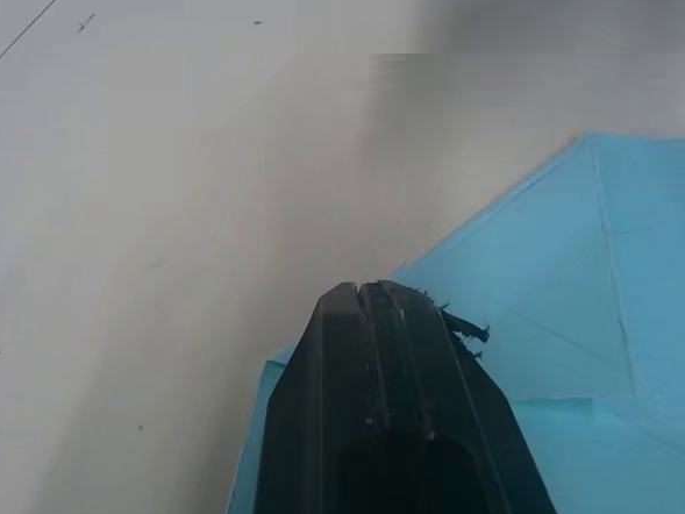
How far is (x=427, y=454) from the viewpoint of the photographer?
2.20 inches

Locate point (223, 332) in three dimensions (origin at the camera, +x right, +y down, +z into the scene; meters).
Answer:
(-0.028, 0.018, 0.108)

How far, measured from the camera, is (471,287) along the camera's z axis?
10.0cm

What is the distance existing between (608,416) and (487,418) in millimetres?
38

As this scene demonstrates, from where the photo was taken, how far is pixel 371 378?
0.061m

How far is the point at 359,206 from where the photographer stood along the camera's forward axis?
4.76 inches

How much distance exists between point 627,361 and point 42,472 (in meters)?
0.124

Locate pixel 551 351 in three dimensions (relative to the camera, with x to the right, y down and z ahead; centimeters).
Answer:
(4.1, 1.9, 9.1)

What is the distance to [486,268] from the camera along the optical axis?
0.102 meters

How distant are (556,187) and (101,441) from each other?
0.120 m

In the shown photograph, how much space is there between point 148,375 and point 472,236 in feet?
0.272

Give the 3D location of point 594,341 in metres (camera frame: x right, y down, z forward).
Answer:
(0.050, 0.017, 0.092)

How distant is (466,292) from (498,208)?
26 millimetres

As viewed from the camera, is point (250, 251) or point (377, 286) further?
point (250, 251)

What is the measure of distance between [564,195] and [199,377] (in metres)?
0.095

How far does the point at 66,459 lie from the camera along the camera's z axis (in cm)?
9.8

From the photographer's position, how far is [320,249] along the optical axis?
0.378 feet

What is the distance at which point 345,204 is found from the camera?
12.2cm

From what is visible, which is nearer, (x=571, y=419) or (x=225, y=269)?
(x=571, y=419)

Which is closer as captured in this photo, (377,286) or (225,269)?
(377,286)

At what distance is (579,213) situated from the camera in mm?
106
